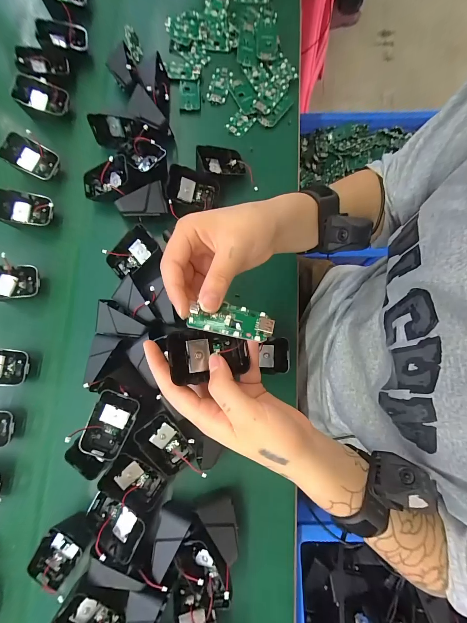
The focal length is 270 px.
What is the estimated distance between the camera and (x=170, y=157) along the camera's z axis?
1.418 ft

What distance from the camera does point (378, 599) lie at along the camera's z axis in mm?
395

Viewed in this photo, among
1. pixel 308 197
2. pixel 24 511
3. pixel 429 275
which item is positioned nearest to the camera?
pixel 429 275

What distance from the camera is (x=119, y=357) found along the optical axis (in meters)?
0.319

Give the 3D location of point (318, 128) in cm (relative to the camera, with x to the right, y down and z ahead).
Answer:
(22.8, -49.1, 77.5)

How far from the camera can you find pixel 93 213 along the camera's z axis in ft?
1.287

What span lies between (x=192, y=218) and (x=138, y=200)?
16.2 centimetres

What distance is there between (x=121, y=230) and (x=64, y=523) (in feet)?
1.212

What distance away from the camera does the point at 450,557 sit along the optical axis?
8.85 inches

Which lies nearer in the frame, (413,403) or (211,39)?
(413,403)

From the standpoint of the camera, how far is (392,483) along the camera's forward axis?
0.200 m

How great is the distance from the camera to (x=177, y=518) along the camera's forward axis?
0.274 meters

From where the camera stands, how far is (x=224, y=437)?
20.0 centimetres

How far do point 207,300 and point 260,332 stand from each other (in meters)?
0.046

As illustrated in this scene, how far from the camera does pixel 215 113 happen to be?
440 mm

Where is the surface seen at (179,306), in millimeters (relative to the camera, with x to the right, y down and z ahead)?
(-41, -3, 202)

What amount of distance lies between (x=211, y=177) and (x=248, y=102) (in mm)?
161

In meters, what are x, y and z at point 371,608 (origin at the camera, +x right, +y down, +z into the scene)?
(0.207, 0.451, 0.385)

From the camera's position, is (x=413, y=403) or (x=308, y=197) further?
(x=308, y=197)

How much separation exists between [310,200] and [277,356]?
171 millimetres

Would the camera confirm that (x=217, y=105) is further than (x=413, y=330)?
Yes

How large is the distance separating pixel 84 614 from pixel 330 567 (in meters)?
0.364

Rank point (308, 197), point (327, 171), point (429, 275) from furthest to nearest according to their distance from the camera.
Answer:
1. point (327, 171)
2. point (308, 197)
3. point (429, 275)
